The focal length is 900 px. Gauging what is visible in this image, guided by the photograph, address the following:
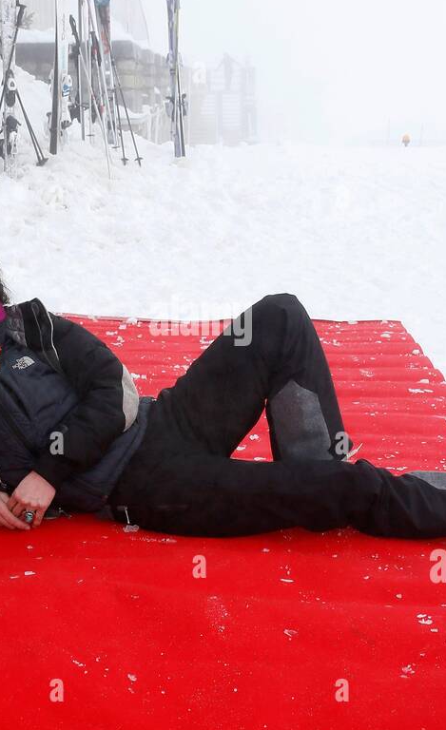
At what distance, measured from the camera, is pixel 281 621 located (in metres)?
1.66

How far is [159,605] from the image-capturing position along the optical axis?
5.57ft

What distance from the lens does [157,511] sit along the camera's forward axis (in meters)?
2.04

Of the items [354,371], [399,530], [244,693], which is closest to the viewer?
[244,693]

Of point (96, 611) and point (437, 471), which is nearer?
point (96, 611)

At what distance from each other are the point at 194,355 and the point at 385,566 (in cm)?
215

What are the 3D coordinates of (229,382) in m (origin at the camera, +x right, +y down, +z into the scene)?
(0.02, 0.04, 2.12)

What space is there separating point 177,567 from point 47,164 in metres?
6.94

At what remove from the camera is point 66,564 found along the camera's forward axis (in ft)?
6.09

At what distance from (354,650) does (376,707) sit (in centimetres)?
17

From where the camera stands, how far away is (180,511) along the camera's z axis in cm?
202

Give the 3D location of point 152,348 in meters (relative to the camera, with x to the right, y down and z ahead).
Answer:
(-0.32, -0.08, 4.10)

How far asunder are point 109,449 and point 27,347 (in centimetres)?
30

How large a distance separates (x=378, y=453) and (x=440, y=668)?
1218 millimetres

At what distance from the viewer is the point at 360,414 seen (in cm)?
311

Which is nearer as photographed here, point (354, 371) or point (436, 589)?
point (436, 589)

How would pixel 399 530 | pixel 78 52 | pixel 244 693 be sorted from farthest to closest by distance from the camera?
pixel 78 52, pixel 399 530, pixel 244 693

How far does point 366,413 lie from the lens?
3121 mm

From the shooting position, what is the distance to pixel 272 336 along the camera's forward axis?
208 cm

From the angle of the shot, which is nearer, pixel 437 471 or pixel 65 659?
pixel 65 659

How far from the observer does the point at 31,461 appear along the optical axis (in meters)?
2.02

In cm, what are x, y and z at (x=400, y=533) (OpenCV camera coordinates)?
(40, 38, 203)

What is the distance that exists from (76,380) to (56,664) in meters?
0.72
